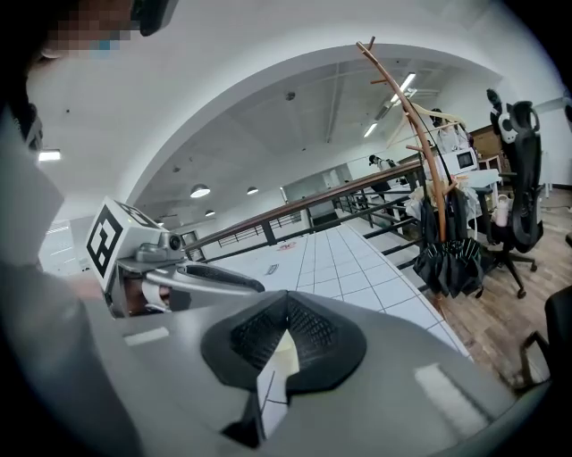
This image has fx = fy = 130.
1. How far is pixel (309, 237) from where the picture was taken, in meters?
0.798 m
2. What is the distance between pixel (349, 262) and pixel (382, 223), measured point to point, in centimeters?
263.8 cm
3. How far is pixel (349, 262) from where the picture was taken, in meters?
0.377 m
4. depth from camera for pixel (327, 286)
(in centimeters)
31.6 cm
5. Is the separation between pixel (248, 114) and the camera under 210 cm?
no
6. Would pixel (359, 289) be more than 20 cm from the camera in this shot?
yes
